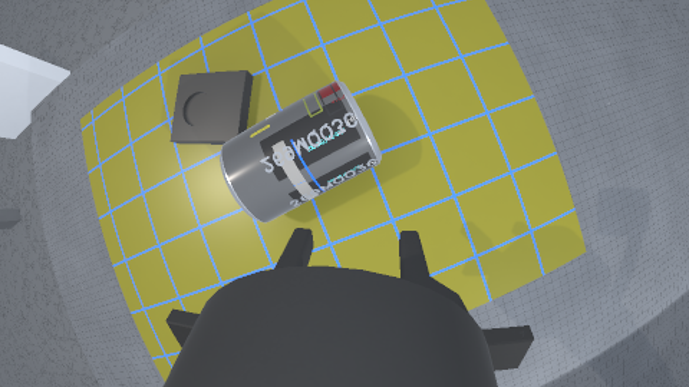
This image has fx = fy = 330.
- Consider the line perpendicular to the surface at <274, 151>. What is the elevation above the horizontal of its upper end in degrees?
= 88
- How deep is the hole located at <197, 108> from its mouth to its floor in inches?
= 0.2
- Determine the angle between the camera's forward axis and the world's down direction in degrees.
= 6
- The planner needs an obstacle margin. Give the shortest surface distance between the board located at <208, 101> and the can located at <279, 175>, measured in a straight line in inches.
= 0.3
